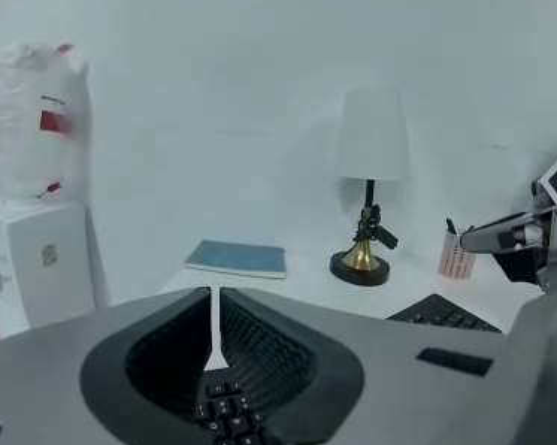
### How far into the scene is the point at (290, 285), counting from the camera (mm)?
447 millimeters from the camera.

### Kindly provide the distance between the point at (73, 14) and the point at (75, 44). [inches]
They're about 6.1 inches apart.

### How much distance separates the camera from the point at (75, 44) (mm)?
Somewhere near 423 millimeters.

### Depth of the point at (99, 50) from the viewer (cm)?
Looks like 44.0 centimeters.

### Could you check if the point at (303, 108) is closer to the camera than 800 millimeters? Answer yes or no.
Yes.

